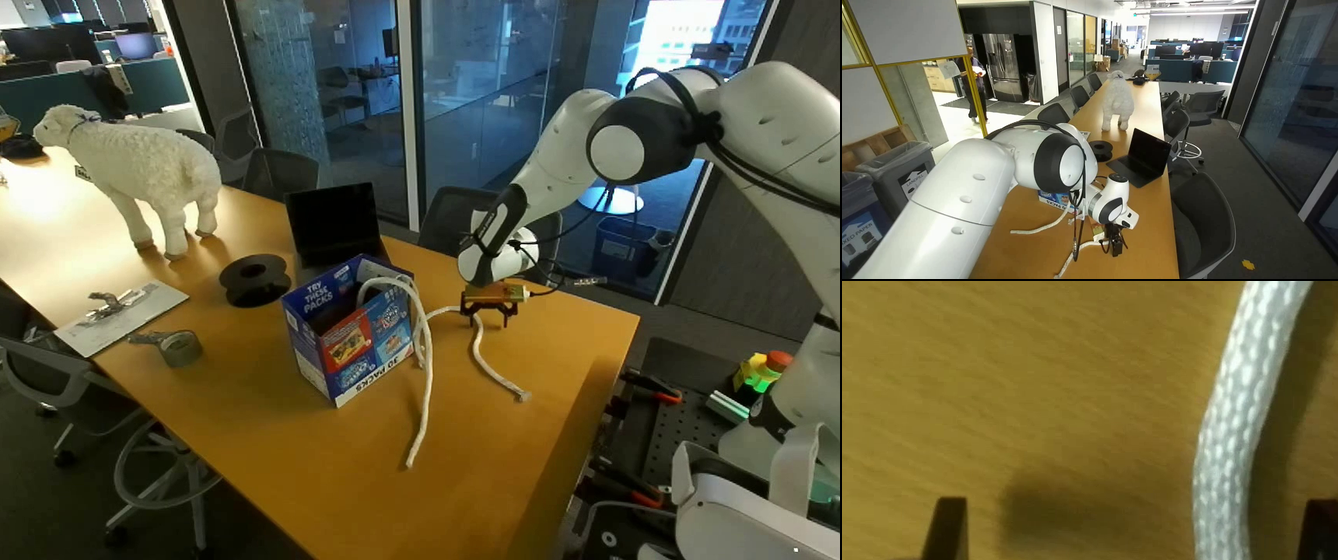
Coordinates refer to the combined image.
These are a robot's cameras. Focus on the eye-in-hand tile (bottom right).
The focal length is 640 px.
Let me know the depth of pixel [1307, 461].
166 millimetres
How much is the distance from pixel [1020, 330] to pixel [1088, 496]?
46 millimetres
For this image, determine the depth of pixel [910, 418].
157 millimetres
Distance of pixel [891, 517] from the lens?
165 millimetres
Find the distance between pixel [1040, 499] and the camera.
165 millimetres
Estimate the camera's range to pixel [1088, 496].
166 millimetres
